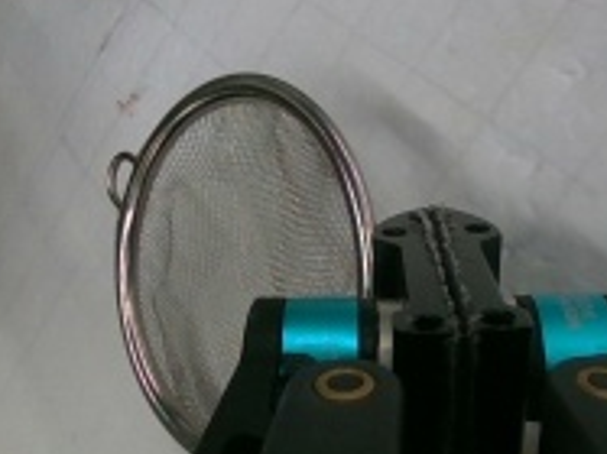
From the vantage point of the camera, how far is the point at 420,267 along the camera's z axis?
0.09 metres

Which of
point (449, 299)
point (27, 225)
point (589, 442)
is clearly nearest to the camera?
point (589, 442)

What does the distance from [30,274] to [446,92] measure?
0.14 m

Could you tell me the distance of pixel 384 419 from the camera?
6.2cm

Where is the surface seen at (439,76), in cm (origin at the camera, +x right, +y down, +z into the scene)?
(2.5, -2.7, 12.7)

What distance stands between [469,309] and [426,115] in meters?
0.06

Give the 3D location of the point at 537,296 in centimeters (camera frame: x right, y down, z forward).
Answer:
(2.7, 0.8, 8.1)

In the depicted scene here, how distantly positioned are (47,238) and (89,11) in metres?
0.07

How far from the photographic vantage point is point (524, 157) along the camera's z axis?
11.2 cm

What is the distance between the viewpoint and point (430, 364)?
74 mm

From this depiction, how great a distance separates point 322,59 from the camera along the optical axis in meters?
0.15

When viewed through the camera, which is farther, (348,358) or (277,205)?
(277,205)

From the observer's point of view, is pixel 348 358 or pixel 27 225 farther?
pixel 27 225

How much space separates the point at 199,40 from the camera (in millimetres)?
179

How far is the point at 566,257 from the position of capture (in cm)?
10.3

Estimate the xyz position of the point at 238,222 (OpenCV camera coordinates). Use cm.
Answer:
(-1.3, -0.1, 14.3)

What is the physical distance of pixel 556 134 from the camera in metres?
0.11

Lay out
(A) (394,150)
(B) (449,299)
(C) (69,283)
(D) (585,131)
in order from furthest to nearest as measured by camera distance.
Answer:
(C) (69,283), (A) (394,150), (D) (585,131), (B) (449,299)

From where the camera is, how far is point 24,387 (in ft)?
0.64

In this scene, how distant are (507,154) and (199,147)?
0.07m

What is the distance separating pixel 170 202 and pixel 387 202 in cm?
6.3

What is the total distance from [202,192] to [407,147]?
49 millimetres

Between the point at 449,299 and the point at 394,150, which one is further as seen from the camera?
the point at 394,150
